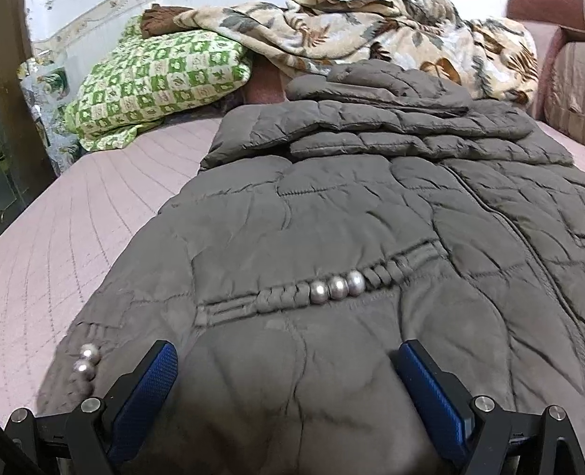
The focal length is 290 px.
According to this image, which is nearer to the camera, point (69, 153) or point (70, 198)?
point (70, 198)

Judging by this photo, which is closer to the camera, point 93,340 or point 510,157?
point 93,340

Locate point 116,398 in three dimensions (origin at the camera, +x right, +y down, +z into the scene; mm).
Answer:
(-54, 48, 66)

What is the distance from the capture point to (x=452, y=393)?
0.222 feet

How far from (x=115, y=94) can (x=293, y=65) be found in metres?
0.427

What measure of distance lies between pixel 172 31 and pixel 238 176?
2.100ft

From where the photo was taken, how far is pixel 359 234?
0.522 feet

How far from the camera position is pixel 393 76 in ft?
1.094

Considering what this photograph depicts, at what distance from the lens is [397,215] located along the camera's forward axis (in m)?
0.170

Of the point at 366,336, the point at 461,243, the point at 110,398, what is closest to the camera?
the point at 110,398

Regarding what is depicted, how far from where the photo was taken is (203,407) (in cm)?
8.9

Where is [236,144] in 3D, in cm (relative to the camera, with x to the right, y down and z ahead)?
(-5.6, -9.5, 28.2)

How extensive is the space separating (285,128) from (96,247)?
0.739 ft

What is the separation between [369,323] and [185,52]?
649 mm

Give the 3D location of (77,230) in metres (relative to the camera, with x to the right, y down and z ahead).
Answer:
(-0.266, -0.014, 0.289)

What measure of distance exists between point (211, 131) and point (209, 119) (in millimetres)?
95

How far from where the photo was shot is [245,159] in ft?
0.914

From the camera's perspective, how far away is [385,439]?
0.071 m

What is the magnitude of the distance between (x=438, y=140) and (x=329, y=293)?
9.34 inches

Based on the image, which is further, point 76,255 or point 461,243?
point 76,255

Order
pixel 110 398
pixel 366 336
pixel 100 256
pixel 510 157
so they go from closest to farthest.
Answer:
1. pixel 110 398
2. pixel 366 336
3. pixel 100 256
4. pixel 510 157

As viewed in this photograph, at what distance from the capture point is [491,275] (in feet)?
0.392

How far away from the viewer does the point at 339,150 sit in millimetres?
272
